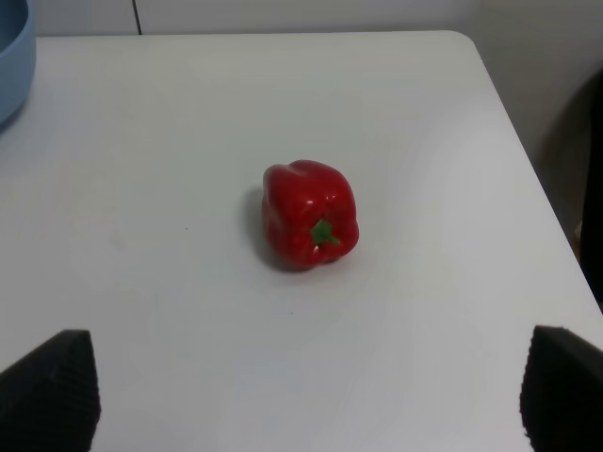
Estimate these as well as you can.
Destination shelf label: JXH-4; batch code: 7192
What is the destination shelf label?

JXH-4

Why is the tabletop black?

It isn't; the tabletop is white.

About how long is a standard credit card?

About 8.6 cm

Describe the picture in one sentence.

A shiny red bell pepper with a green stem sits on a white table, with dark gripper fingers at the lower corners and part of a blue object at the upper left.

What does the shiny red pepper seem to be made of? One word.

Plastic

For this image, determine the depth of the spot at pixel x=26, y=173. In millimeters, please. Reply in plain English.

The spot at pixel x=26, y=173 sits about 505 mm away.

